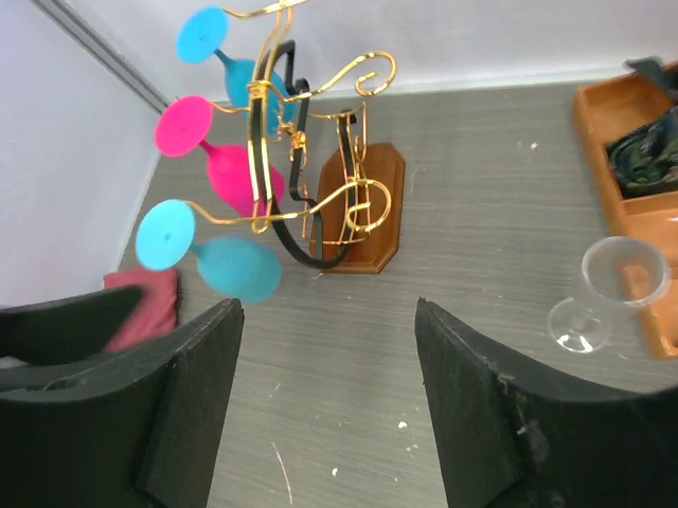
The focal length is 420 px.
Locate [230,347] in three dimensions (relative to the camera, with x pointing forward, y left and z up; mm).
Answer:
(135, 33, -29)

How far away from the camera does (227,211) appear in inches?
29.43

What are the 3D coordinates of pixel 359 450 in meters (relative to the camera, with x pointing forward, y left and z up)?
(0.528, -0.034, -0.244)

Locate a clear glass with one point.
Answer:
(620, 282)

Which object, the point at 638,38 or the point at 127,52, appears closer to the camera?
the point at 638,38

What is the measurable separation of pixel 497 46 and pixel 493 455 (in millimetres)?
658

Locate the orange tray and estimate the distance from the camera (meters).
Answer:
(624,116), 0.545 meters

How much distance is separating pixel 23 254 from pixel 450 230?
701 millimetres

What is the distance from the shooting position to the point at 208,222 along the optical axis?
0.755m

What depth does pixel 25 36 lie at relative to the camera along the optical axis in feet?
2.194

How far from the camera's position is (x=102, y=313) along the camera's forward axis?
278 mm

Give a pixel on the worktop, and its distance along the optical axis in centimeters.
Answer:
(476,213), 57.9 centimeters

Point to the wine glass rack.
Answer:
(366,228)

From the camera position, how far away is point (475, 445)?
89mm

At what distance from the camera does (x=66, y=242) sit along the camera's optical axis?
76.3 centimetres

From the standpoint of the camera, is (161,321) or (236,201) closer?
(236,201)

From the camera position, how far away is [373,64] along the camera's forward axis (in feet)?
2.243

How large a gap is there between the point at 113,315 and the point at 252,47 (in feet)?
1.928

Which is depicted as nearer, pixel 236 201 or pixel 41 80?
pixel 236 201

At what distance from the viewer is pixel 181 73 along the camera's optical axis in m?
0.819

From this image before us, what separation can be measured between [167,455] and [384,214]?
1.749 feet
